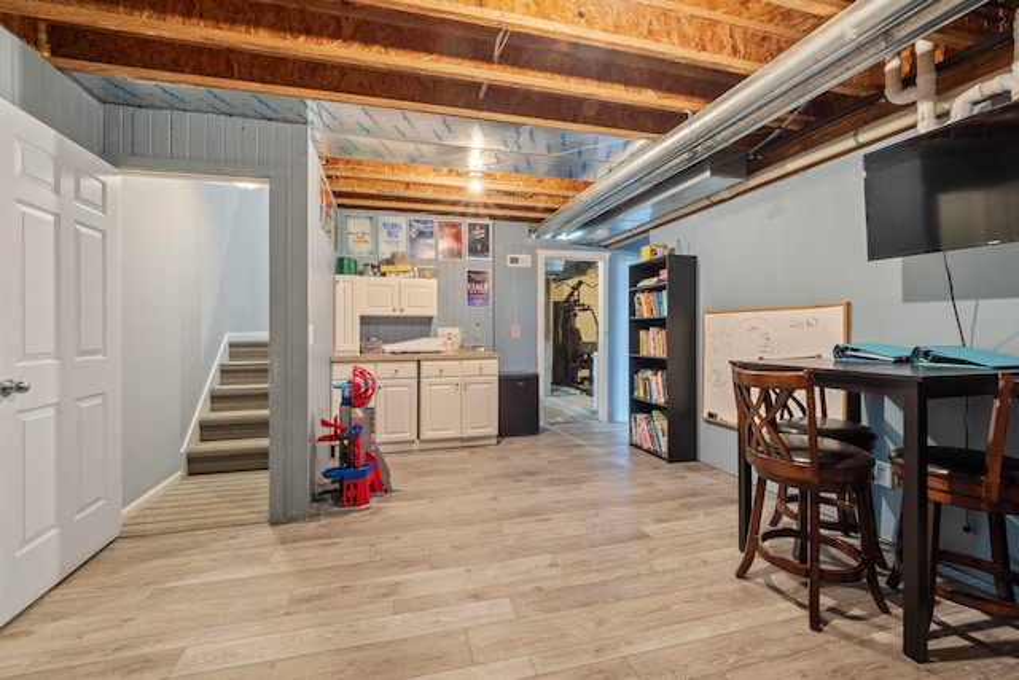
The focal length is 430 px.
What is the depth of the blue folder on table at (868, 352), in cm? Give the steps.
Edges: (832, 352), (913, 352)
True size ≈ 37.9 cm
Apparent size = 913 − 832 = 81 px
Distance = focal length × true size / apparent size = 430 × 37.9 / 81 = 201.2 cm
